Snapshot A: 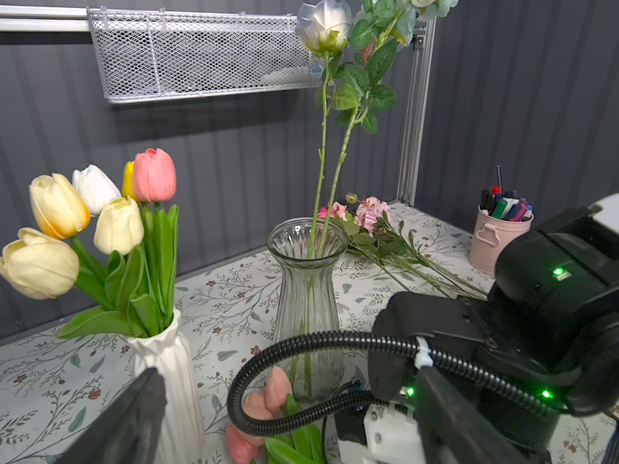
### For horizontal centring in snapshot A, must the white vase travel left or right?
Right.

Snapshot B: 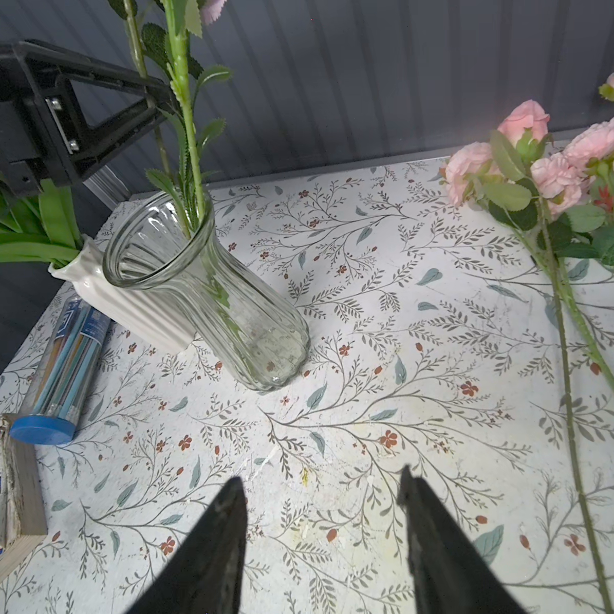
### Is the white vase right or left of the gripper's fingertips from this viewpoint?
Left.

